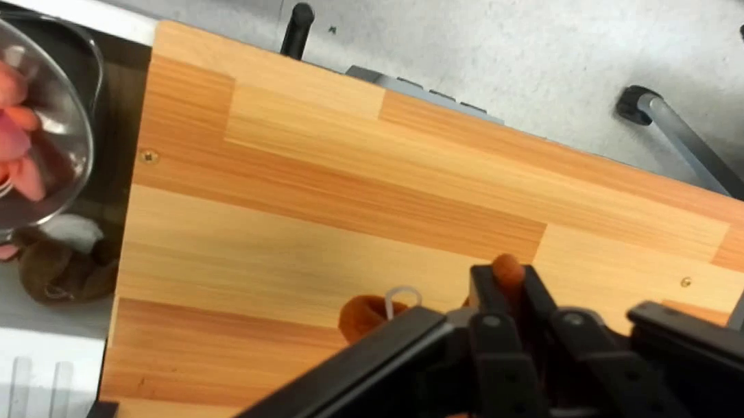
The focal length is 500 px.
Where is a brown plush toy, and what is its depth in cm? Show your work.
Location: (66, 275)
Opposite edges: (46, 305), (60, 241)
Size in the image = sqrt((60 - 46)**2 + (305 - 241)**2) = 66 px
Physical size ~ 3.3 cm
Depth = focal length * physical size / size in the image = 500 * 3.3 / 66 = 25.0 cm
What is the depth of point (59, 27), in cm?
26.4
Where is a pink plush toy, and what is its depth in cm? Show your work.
Location: (14, 173)
Opposite edges: (17, 71), (17, 190)
Size in the image = 190 - 71 = 119 px
Physical size ~ 6.4 cm
Depth = focal length * physical size / size in the image = 500 * 6.4 / 119 = 26.9 cm
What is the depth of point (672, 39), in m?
0.94
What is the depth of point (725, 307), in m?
0.35
